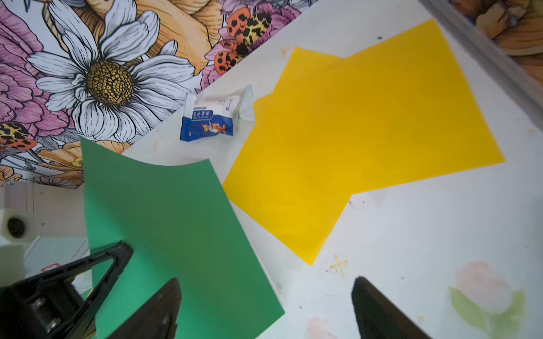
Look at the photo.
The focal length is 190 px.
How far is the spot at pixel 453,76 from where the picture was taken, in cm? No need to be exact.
25 cm
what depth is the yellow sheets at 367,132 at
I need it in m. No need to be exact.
0.28 m
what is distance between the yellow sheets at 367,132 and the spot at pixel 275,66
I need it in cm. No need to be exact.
22 cm
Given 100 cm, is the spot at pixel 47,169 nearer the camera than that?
yep
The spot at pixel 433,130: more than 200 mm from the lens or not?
yep
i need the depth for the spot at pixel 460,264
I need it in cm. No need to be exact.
21 cm
